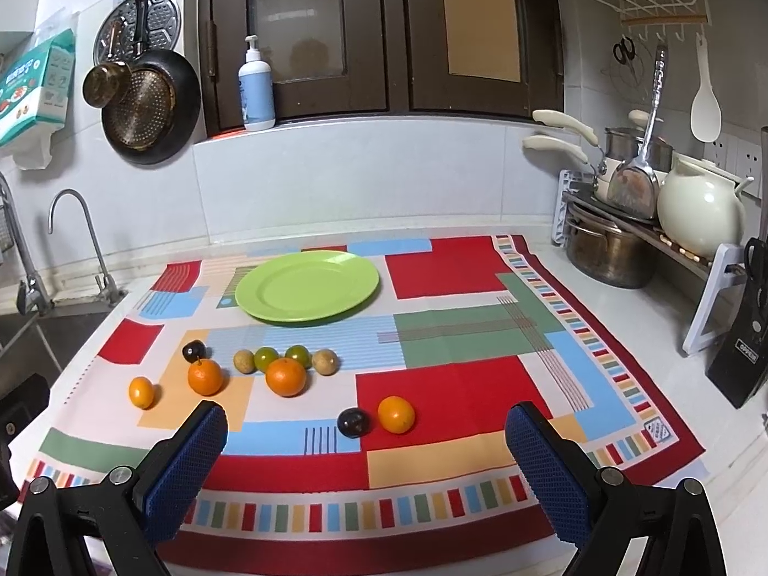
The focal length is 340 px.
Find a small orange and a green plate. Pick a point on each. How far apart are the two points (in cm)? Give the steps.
Small orange: pixel (285, 374), depth ≈ 31.8 cm
Green plate: pixel (307, 284), depth ≈ 52.8 cm
Offset in the image plane ≈ 9.9 cm
Depth offset = 52.8 - 31.8 = 21.0 cm
Distance = √(offset in the image plane² + depth offset²) = √(9.9² + 21.0²) = 23.2 cm
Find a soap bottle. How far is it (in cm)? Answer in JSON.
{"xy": [255, 75], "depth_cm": 47.0}
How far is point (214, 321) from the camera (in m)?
0.458
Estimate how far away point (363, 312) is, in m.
0.460
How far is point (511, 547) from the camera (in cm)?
18.0
